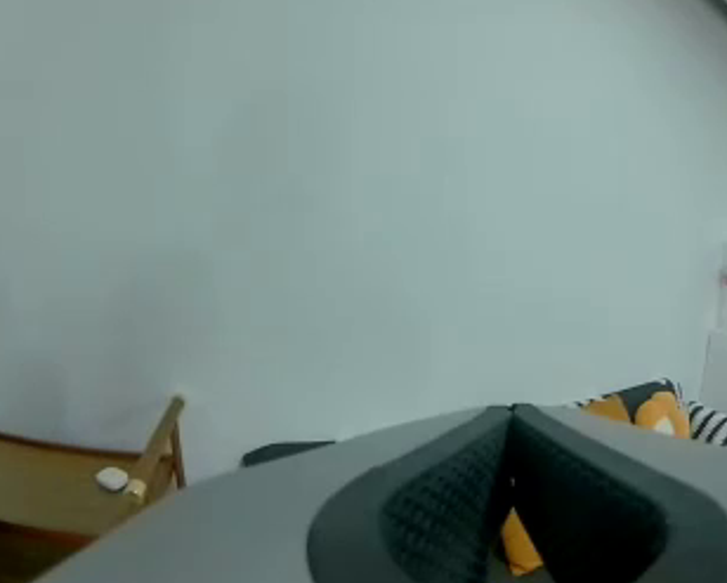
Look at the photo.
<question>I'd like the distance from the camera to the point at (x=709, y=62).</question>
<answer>95.4 cm</answer>
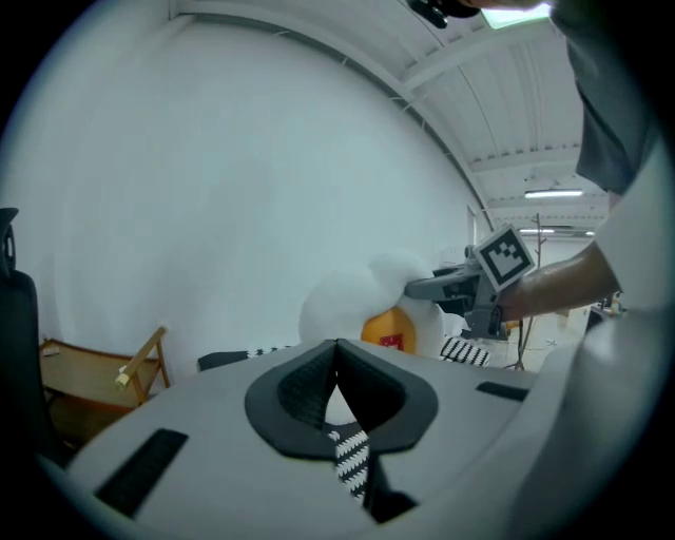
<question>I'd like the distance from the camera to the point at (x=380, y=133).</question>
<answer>101.1 cm</answer>
